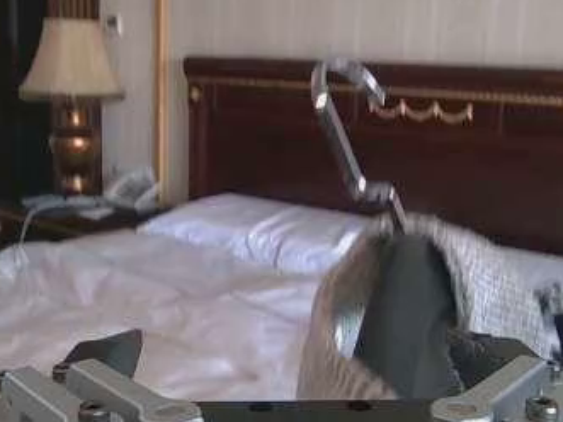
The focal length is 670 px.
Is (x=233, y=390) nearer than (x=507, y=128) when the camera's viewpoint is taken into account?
Yes

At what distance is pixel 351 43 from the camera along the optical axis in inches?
89.76

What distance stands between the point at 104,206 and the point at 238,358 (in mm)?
1456

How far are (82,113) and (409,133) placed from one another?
140.4 cm

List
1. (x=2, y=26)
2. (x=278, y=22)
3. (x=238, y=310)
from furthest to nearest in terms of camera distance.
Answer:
(x=2, y=26), (x=278, y=22), (x=238, y=310)

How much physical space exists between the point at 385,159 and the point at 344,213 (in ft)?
0.804

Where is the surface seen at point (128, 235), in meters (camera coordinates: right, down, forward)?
(-0.467, 0.075, 2.033)

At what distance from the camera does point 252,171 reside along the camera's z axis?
2.546m

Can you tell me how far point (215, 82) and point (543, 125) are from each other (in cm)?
120.6

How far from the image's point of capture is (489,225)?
2.081 meters

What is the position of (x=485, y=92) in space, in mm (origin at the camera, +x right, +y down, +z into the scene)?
(609, -354, 2010)

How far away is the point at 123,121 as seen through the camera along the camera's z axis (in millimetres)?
2965

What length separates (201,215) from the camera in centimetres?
229.6

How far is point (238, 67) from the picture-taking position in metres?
2.471

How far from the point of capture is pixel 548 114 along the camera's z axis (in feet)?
6.316

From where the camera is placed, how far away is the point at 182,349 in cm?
137.8

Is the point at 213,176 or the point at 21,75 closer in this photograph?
the point at 213,176

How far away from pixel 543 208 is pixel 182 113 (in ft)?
4.799

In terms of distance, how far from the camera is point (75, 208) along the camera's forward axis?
2.602 meters

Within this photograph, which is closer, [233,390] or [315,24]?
[233,390]

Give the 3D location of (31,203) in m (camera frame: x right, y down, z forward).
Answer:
(-1.003, -0.031, 2.654)

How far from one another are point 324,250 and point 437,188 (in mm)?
451

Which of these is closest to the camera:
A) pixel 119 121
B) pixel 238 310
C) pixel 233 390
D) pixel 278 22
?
pixel 233 390
